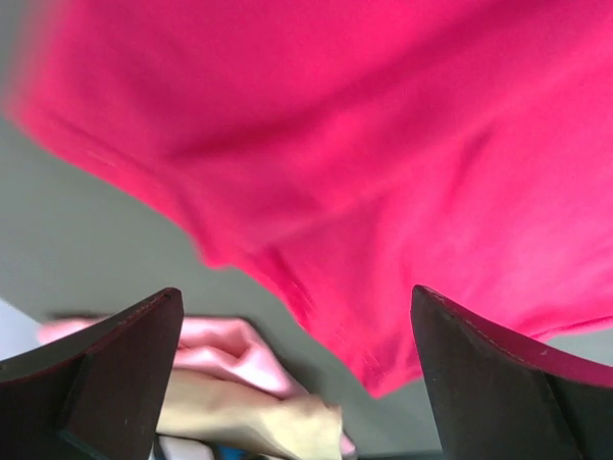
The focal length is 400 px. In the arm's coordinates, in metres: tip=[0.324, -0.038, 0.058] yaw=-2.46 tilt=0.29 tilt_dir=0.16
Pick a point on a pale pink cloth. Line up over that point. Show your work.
Pale pink cloth: pixel (217, 347)
Spot straight below the gripper: (321, 219)
Gap right in the picture ≈ -0.065 m
Gap up in the picture ≈ -0.113 m
Picture right, in the arm's axes = (cos(yaw), sin(yaw)) = (cos(-2.46), sin(-2.46)) = (-0.777, -0.630)
Picture up, in the arm's axes = (-sin(yaw), cos(yaw)) = (0.630, -0.777)
Move = gap right × picture right + gap up × picture up = -0.065 × (-0.777, -0.630) + (-0.113) × (0.630, -0.777) = (-0.021, 0.129) m
Target = tip + move = (0.324, -0.038) + (-0.021, 0.129) = (0.303, 0.091) m
Distance to move = √((-0.021)² + 0.129²) = 0.131 m
Lined up already (within 0.02 m)? 0.131 ≥ 0.02, so no
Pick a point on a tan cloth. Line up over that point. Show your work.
Tan cloth: pixel (206, 408)
Spot straight below the gripper: (321, 219)
Gap right in the picture ≈ -0.061 m
Gap up in the picture ≈ -0.131 m
Picture right, in the arm's axes = (cos(yaw), sin(yaw)) = (cos(-2.46), sin(-2.46)) = (-0.777, -0.630)
Picture up, in the arm's axes = (-sin(yaw), cos(yaw)) = (0.630, -0.777)
Move = gap right × picture right + gap up × picture up = -0.061 × (-0.777, -0.630) + (-0.131) × (0.630, -0.777) = (-0.035, 0.140) m
Target = tip + move = (0.324, -0.038) + (-0.035, 0.140) = (0.289, 0.102) m
Distance to move = √((-0.035)² + 0.140²) = 0.144 m
Lined up already (within 0.02 m)? 0.144 ≥ 0.02, so no
